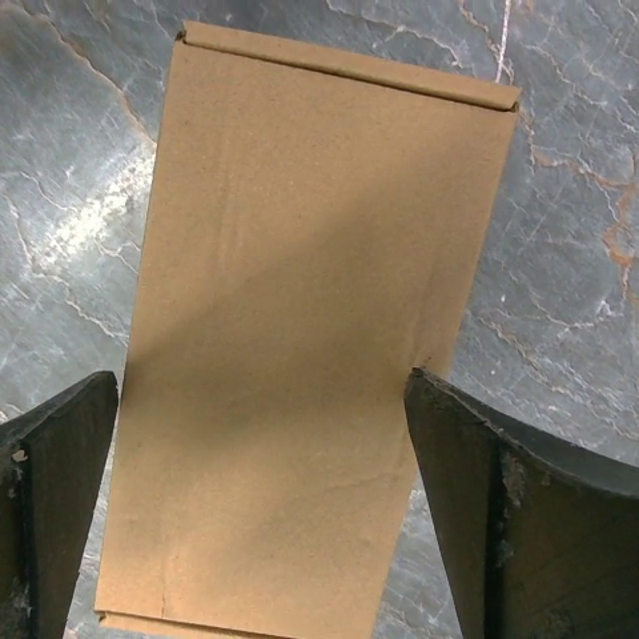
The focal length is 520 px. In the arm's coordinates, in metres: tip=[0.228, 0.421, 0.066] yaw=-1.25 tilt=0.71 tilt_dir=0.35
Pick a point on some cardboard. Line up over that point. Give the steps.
Cardboard: pixel (326, 179)
Spot straight below the gripper: (258, 383)
Offset right in the picture ≈ 0.019 m
Offset up in the picture ≈ 0.057 m
Picture right, in the arm's axes = (cos(yaw), sin(yaw)) = (cos(-1.25), sin(-1.25)) = (0.315, -0.949)
Picture up, in the arm's axes = (-sin(yaw), cos(yaw)) = (0.949, 0.315)
Move = offset right × picture right + offset up × picture up = 0.019 × (0.315, -0.949) + 0.057 × (0.949, 0.315) = (0.060, 0.000) m
Goal = tip + move = (0.228, 0.421) + (0.060, 0.000) = (0.288, 0.421) m
Distance to move = √(0.060² + 0.000²) = 0.060 m
Lined up before the move (within 0.02 m)? 0.060 ≥ 0.02, so no
